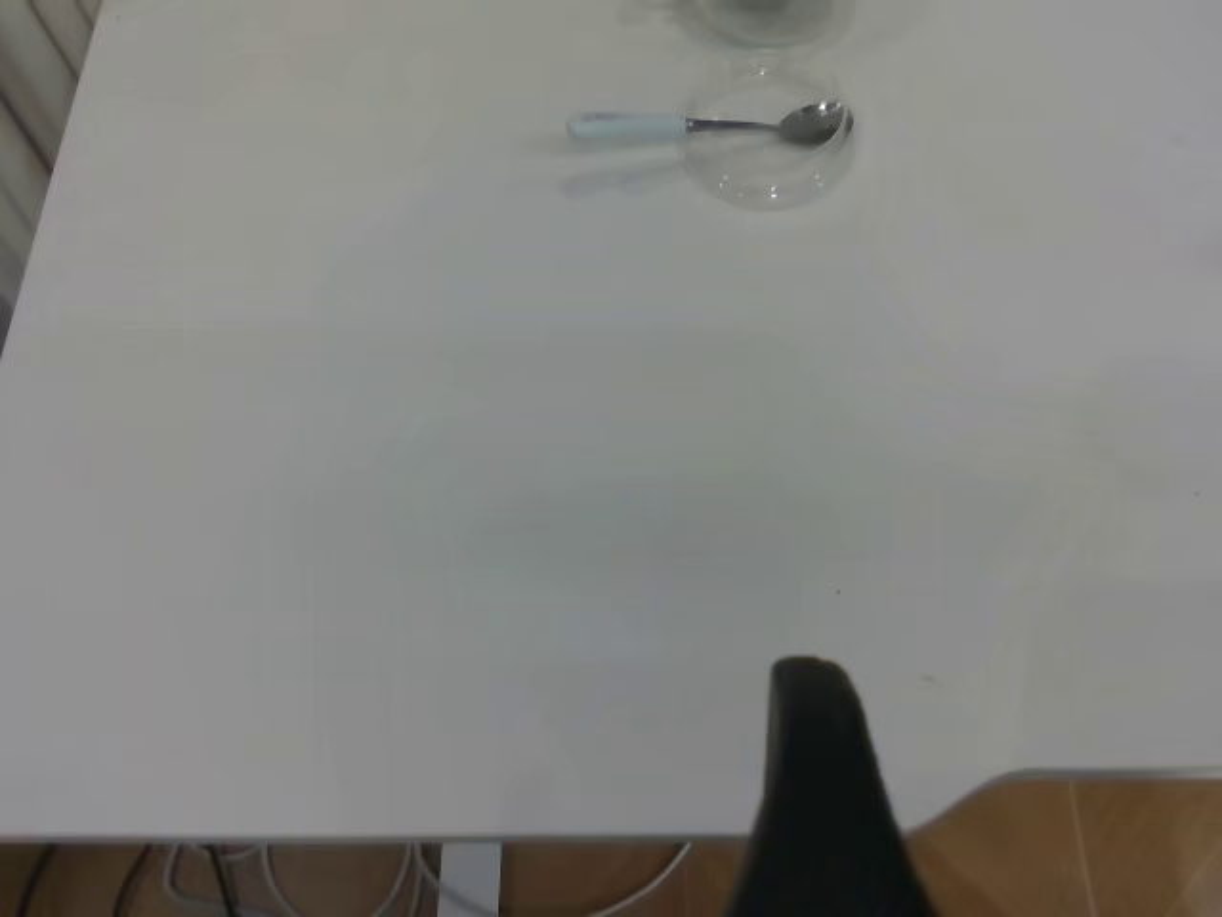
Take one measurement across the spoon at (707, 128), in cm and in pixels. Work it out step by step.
Real size ≈ 14.0 cm
Endpoints: (572, 136), (852, 121)
Size in pixels = sqrt((852 - 572)^2 + (136 - 121)^2) = 280 px
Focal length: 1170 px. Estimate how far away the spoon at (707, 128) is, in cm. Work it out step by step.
Distance = focal length * real size / size in pixels = 1170 * 14.0 / 280 = 58.5 cm
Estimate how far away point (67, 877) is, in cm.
115.9
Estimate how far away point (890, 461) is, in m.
0.506
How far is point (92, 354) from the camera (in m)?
0.542
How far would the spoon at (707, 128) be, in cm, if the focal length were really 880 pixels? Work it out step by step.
Distance = focal length * real size / size in pixels = 880 * 14.0 / 280 = 44.0 cm
